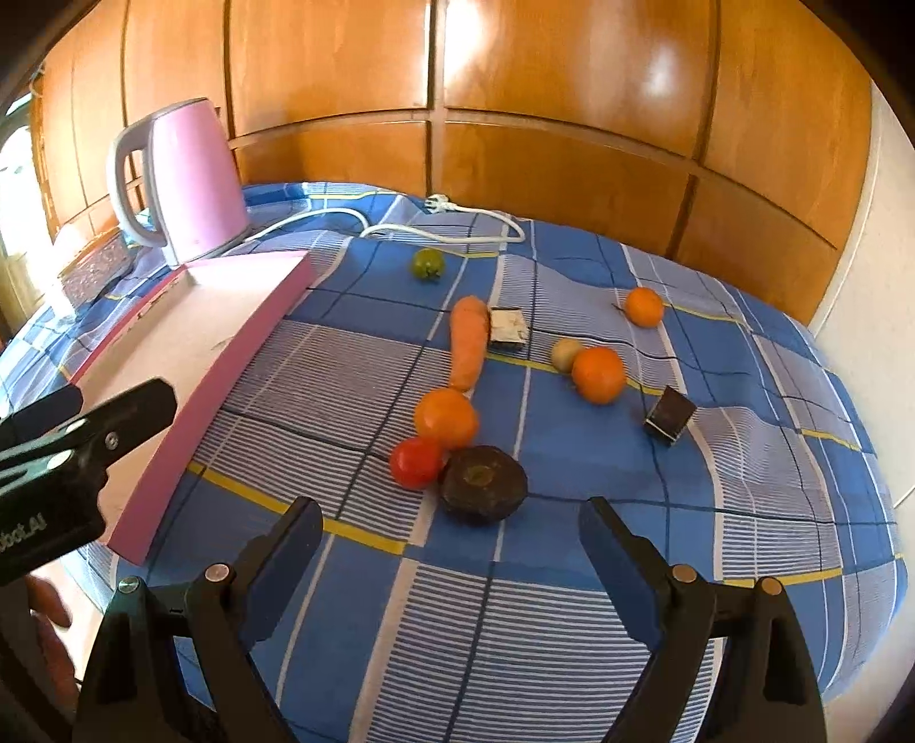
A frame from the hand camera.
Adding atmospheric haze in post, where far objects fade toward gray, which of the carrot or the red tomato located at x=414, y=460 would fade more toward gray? the carrot
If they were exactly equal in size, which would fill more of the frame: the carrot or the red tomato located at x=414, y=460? the red tomato
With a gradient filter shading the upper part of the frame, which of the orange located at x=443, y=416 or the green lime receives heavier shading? the green lime
